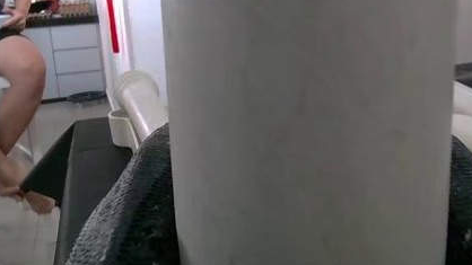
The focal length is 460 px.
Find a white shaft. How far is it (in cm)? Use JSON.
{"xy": [337, 224], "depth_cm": 5.3}
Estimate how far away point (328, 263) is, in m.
0.054
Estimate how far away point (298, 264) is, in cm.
5.4
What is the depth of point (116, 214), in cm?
6.2
